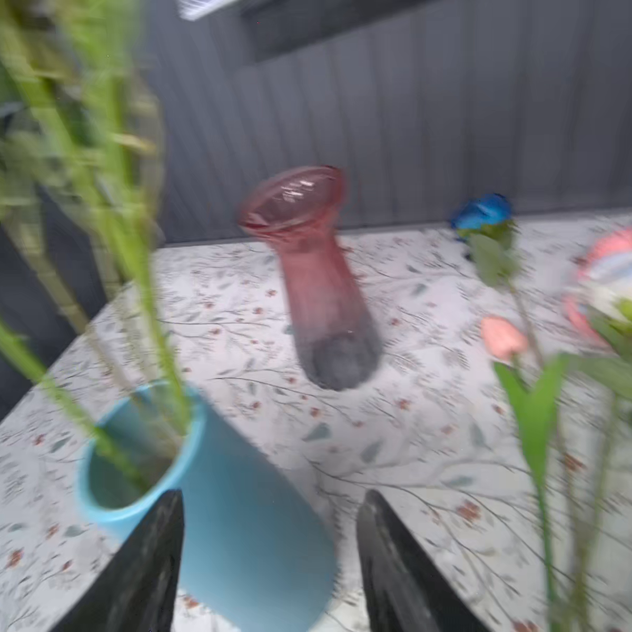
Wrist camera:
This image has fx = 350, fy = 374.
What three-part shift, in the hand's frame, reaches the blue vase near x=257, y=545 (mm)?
7 mm left, 114 mm down, 60 mm forward

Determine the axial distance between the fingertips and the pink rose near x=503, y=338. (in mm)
237 mm

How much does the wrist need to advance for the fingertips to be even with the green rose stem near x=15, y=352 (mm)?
85 mm

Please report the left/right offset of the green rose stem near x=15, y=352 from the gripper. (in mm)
123 mm left

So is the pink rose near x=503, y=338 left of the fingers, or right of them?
Right

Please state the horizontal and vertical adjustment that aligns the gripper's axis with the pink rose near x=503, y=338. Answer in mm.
234 mm right, 97 mm down

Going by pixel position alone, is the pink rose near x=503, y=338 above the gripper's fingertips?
Yes

